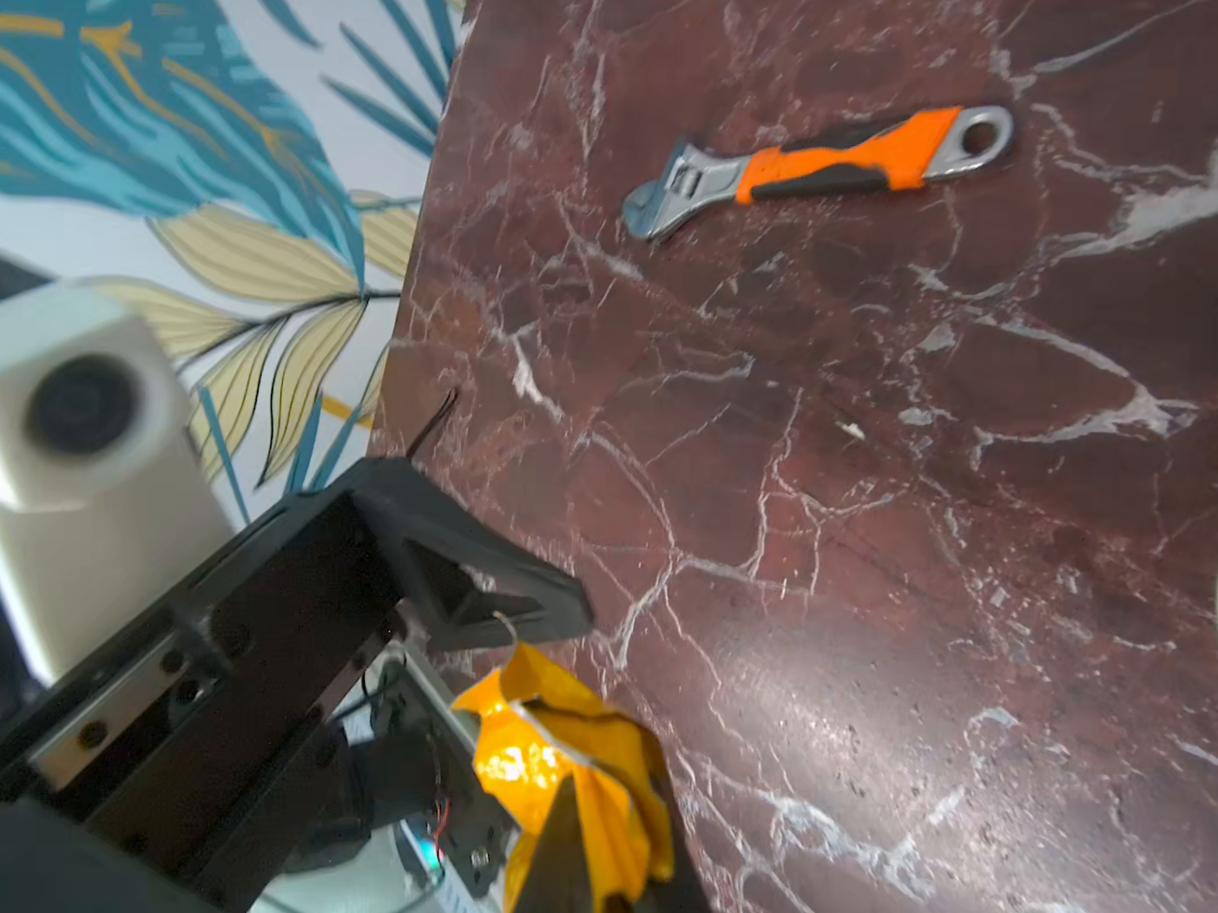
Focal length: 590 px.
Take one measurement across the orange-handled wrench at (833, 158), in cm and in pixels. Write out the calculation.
True size ≈ 19.8 cm
Edge pixels: (626, 199), (1012, 123)
Size in the image = √((1012 - 626)² + (199 - 123)²) = 393 px
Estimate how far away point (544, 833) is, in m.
0.08
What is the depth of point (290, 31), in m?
0.51
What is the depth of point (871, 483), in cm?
26.5
